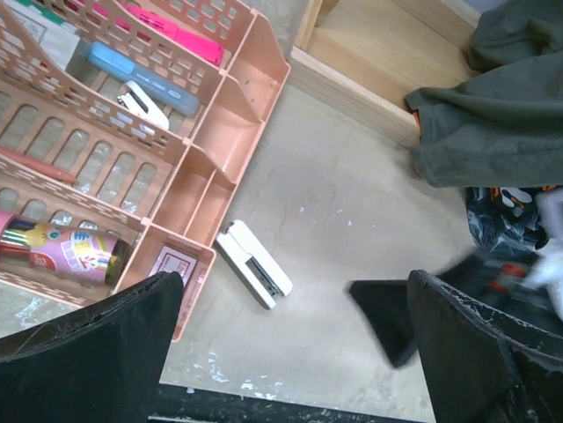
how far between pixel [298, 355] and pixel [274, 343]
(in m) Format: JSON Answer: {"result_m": 0.035}
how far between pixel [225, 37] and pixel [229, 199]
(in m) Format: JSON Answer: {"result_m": 0.193}
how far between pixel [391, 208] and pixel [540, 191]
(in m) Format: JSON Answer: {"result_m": 0.210}
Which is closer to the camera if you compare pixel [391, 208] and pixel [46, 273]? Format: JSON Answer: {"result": "pixel [46, 273]"}
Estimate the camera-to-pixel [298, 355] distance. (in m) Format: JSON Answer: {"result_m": 0.450}
